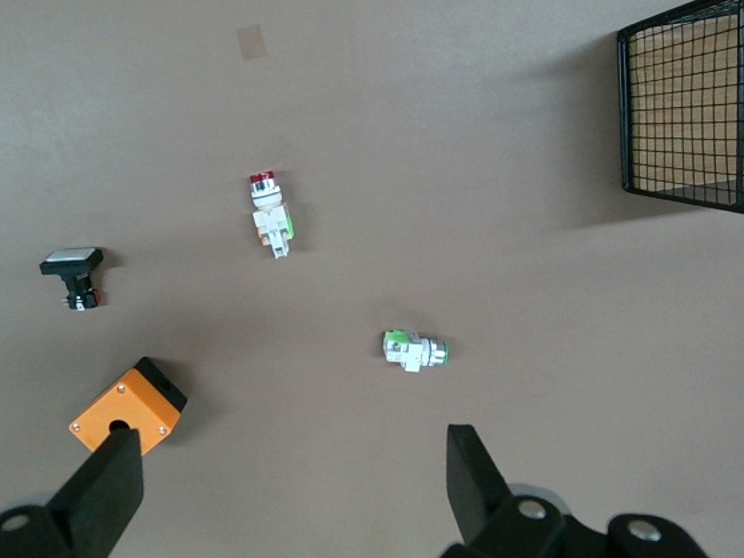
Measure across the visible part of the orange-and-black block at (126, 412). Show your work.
Real size ≈ 7.0 cm
Edges: (107, 392), (157, 444)
Apparent size = sqrt((157 - 107)^2 + (444 - 392)^2) = 72 px
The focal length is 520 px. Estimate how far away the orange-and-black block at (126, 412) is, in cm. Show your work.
Depth = focal length * real size / apparent size = 520 * 7.0 / 72 = 50.6 cm
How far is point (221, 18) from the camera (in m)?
0.488
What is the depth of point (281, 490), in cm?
59.6
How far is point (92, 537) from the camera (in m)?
0.118
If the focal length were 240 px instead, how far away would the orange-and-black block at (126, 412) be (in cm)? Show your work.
Depth = focal length * real size / apparent size = 240 * 7.0 / 72 = 23.3 cm
